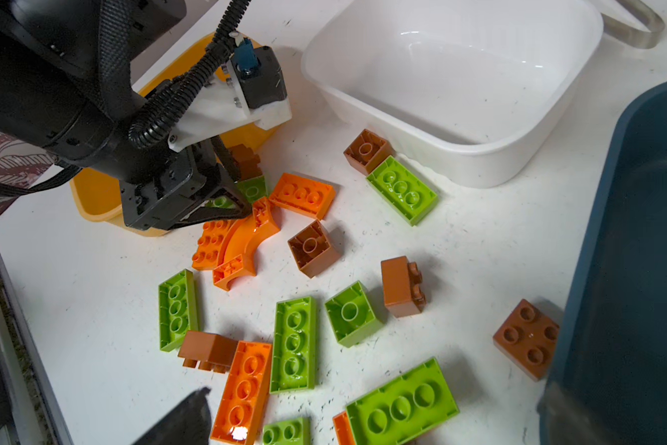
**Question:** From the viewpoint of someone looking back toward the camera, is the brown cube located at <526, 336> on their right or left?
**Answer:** Left.

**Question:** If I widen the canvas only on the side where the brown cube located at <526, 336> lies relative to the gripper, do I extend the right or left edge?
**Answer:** Right.

